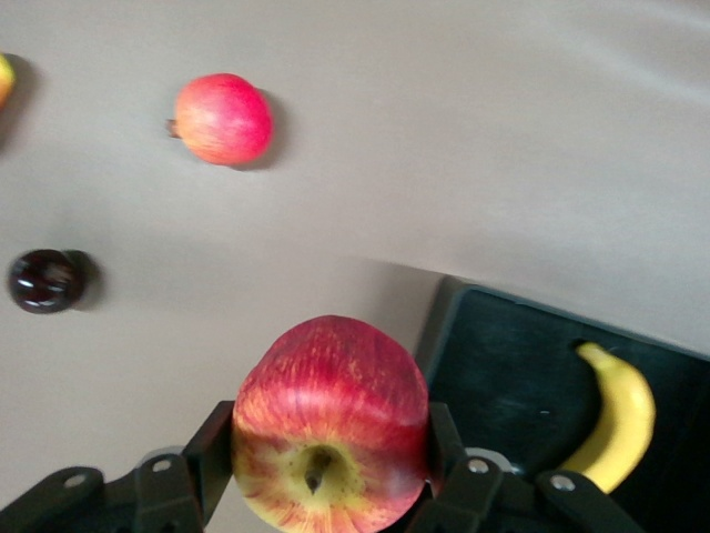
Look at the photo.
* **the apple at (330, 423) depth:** 5in
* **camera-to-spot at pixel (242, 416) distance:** 5in
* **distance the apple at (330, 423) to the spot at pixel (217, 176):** 13in
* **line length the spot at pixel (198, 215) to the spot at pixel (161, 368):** 6in
